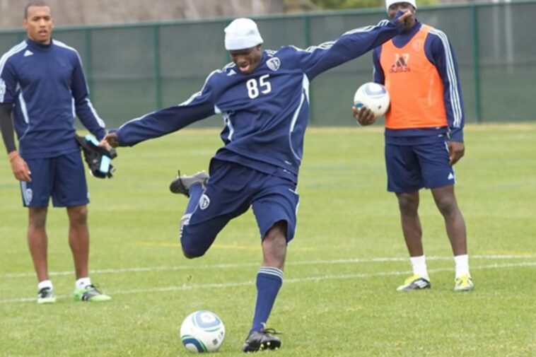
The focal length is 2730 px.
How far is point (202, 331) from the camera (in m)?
17.844
